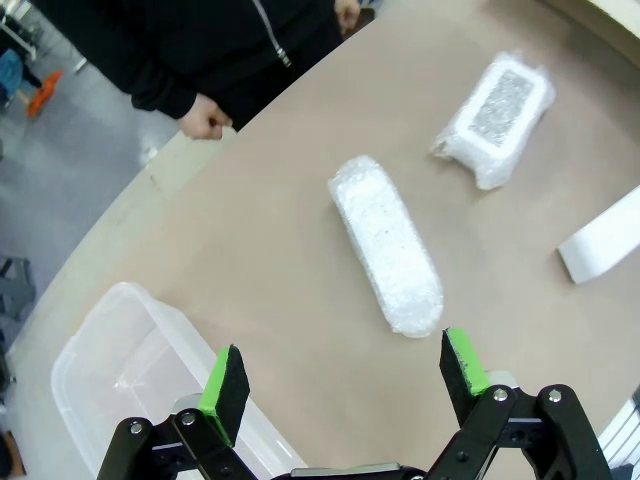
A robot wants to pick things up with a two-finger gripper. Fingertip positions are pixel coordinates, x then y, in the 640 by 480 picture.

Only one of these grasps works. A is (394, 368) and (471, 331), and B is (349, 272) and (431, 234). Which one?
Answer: B

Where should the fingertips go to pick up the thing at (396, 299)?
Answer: [[349, 262], [423, 228]]

